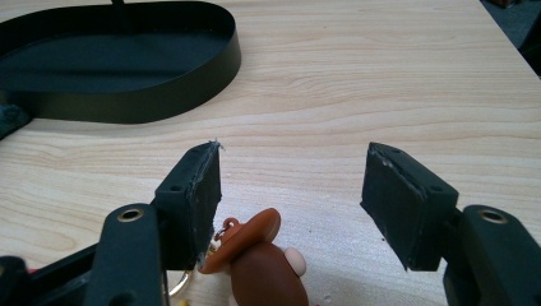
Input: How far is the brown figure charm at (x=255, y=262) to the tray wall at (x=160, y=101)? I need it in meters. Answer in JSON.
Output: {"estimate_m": 0.145}
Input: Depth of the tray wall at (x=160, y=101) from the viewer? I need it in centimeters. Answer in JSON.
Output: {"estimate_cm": 20.1}
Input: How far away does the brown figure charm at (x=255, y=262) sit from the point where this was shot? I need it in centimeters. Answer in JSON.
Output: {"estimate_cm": 10.4}
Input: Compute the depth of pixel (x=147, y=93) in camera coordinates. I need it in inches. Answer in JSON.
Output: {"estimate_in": 7.6}
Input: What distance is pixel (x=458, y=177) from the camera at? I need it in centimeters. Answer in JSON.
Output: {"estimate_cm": 15.0}
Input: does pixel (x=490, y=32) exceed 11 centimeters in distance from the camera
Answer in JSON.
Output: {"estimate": true}
